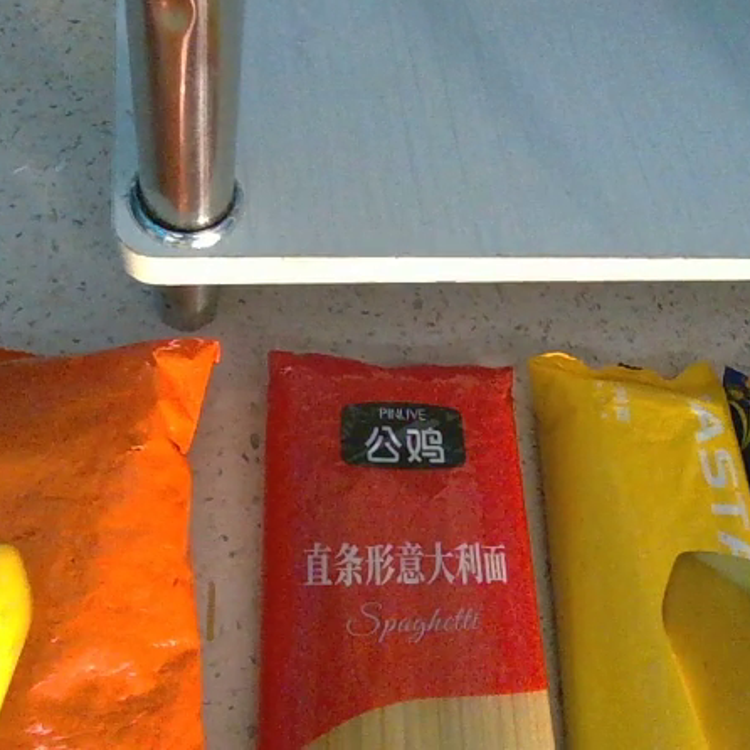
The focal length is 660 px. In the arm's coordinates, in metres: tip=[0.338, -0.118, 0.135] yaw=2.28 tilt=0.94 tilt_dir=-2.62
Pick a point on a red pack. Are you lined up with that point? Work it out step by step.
Red pack: at (404, 641)
Going straight down, the gripper lands at: (248, 621)
Gap right in the picture ≈ 0.041 m
Gap up in the picture ≈ -0.006 m
Picture right, in the arm's axes = (cos(yaw), sin(yaw)) = (cos(2.28), sin(2.28)) = (-0.651, 0.759)
Picture up, in the arm's axes = (-sin(yaw), cos(yaw)) = (-0.759, -0.651)
Move = gap right · picture right + gap up · picture up = 0.041 · (-0.651, 0.759) + (-0.006) · (-0.759, -0.651) = (-0.022, 0.035) m
Goal = tip + move = (0.338, -0.118) + (-0.022, 0.035) = (0.316, -0.083) m
Distance to move = √((-0.022)² + 0.035²) = 0.041 m
Lined up (within 0.02 m)? 0.041 ≥ 0.02, so no
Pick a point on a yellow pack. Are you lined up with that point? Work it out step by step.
Yellow pack: at (643, 471)
Going straight down, the gripper lands at: (248, 621)
Gap right in the picture ≈ 0.126 m
Gap up in the picture ≈ 0.046 m
Picture right, in the arm's axes = (cos(yaw), sin(yaw)) = (cos(2.28), sin(2.28)) = (-0.651, 0.759)
Picture up, in the arm's axes = (-sin(yaw), cos(yaw)) = (-0.759, -0.651)
Move = gap right · picture right + gap up · picture up = 0.126 · (-0.651, 0.759) + 0.046 · (-0.759, -0.651) = (-0.117, 0.066) m
Goal = tip + move = (0.338, -0.118) + (-0.117, 0.066) = (0.221, -0.052) m
Distance to move = √((-0.117)² + 0.066²) = 0.134 m
Lined up (within 0.02 m)? 0.134 ≥ 0.02, so no
